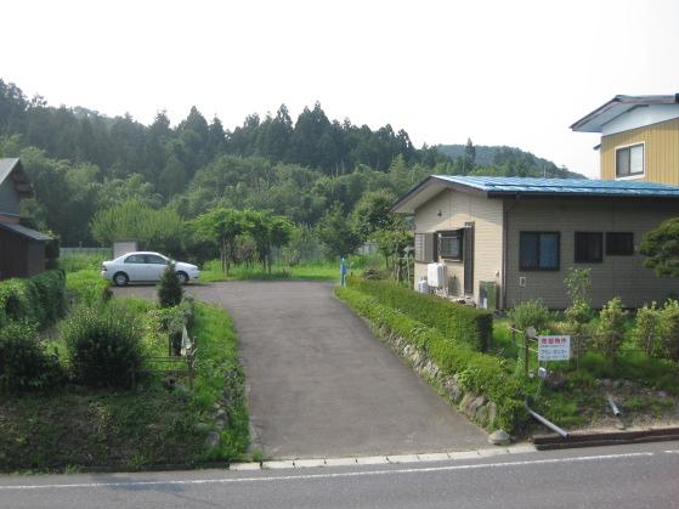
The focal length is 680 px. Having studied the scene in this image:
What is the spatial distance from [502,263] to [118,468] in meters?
10.3

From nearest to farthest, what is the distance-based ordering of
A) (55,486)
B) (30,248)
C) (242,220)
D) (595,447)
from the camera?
(55,486)
(595,447)
(30,248)
(242,220)

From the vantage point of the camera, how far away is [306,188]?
237 feet

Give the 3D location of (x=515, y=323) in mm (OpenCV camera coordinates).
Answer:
(3412, 1344, 13299)

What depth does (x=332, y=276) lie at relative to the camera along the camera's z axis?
30.9 m

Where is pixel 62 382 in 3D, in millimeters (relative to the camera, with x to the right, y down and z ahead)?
(-4359, 2007, 10583)

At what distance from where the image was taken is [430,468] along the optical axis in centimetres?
890

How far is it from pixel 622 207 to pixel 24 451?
14.3 m

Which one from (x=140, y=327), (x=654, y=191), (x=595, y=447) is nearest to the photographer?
(x=595, y=447)

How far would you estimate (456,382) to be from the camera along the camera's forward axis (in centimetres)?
1186

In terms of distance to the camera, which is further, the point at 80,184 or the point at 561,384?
the point at 80,184

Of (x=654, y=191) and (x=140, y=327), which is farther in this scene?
(x=654, y=191)

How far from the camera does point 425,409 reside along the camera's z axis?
11505 mm

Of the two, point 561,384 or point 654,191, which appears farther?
point 654,191

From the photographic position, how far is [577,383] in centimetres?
1130

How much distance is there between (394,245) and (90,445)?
727 inches

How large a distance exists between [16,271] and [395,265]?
43.3ft

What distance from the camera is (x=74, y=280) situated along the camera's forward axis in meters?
27.2

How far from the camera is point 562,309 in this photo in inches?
651

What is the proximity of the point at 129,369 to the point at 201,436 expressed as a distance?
177 centimetres

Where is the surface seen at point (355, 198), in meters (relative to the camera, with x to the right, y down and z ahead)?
(1.57, -5.59, 68.59)

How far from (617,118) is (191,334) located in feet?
50.2

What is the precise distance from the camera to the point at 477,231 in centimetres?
1751
